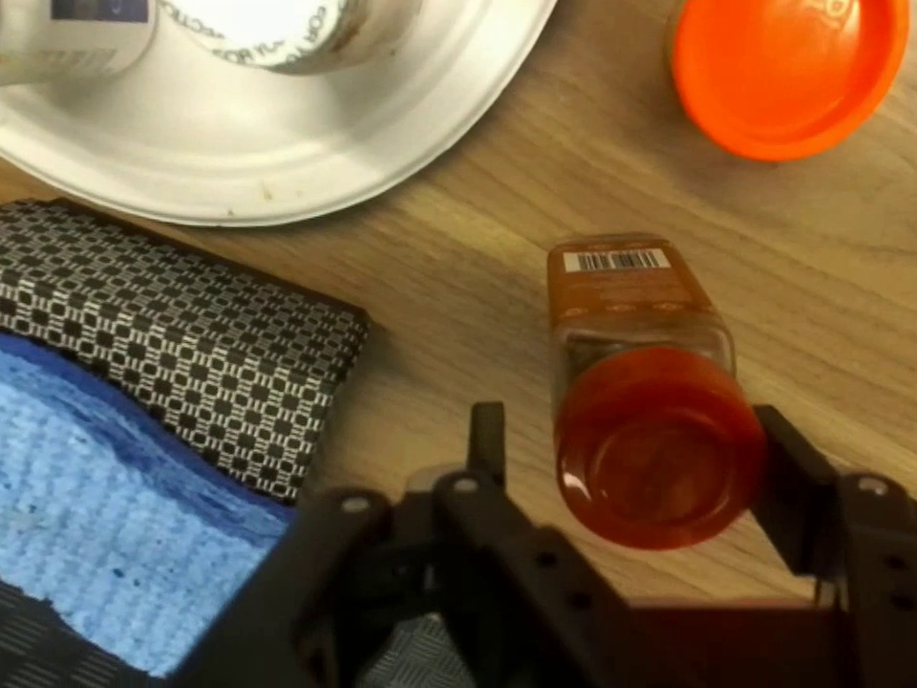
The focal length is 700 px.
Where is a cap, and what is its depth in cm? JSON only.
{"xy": [783, 63], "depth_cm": 16.3}
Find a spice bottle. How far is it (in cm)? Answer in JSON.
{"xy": [660, 436], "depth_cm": 14.3}
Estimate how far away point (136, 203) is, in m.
0.214
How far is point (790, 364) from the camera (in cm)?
25.4
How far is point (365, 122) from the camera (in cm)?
20.8
